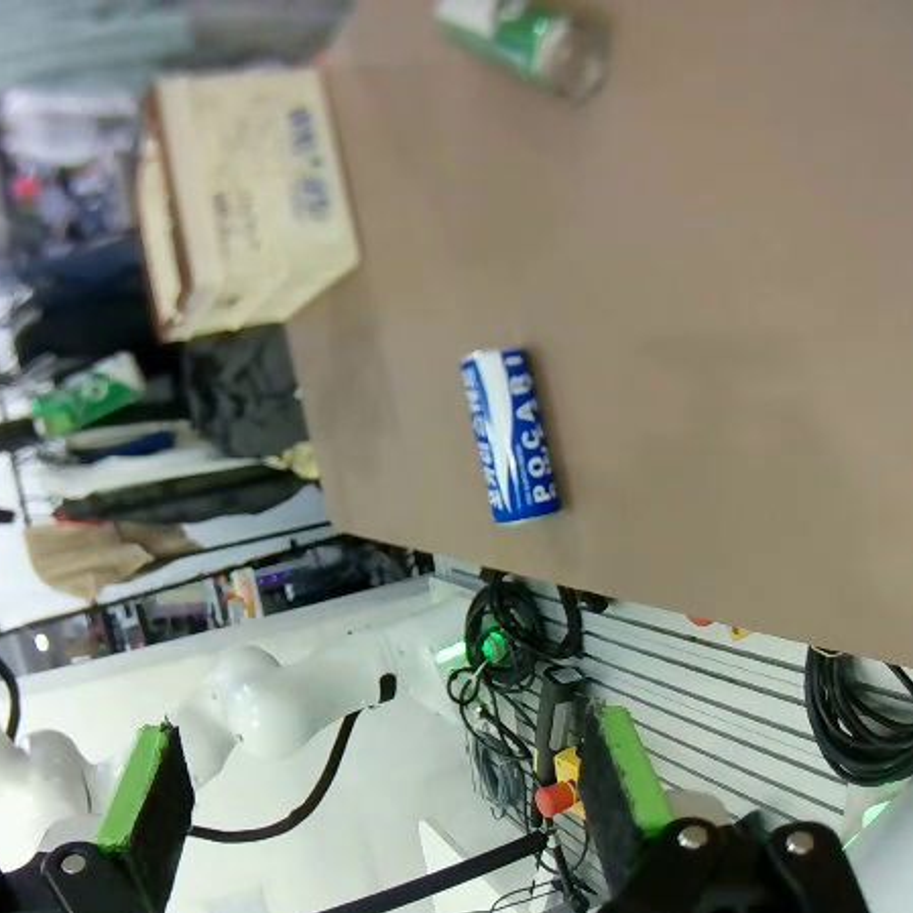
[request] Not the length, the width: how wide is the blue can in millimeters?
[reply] 51 mm
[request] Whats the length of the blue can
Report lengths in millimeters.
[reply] 130 mm
